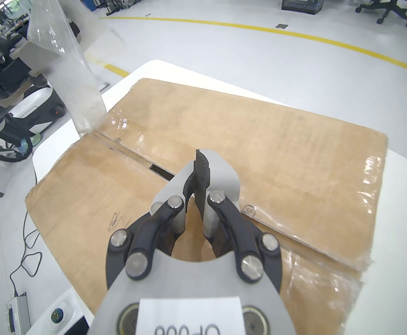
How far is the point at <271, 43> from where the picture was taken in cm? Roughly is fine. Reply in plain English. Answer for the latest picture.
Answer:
From where the picture was taken, the point at <271, 43> is about 154 cm away.
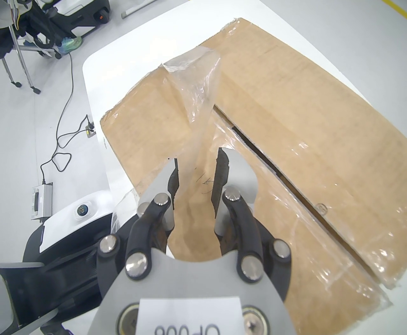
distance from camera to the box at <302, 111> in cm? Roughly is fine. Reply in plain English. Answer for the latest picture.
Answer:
Seen from the camera, the box at <302, 111> lies at a depth of 15 cm.
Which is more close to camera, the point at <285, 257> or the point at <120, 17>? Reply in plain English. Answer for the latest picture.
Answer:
Comparing the point at <285, 257> with the point at <120, 17>, the nearer to the camera is the point at <285, 257>.
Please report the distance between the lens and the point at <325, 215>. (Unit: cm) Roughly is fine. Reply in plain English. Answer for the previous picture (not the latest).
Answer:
Looking through the camera, the point at <325, 215> is about 10 cm away.
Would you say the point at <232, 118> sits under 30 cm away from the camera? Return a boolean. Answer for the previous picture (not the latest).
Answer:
True
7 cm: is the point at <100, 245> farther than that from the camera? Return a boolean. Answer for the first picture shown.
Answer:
True
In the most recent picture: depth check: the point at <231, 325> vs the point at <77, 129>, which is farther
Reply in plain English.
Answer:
Checking the point at <231, 325> against the point at <77, 129>, the farther from the camera turns out to be the point at <77, 129>.
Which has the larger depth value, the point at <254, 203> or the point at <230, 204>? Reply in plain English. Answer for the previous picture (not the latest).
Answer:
Of the point at <254, 203> and the point at <230, 204>, the camera is farther from the point at <254, 203>.
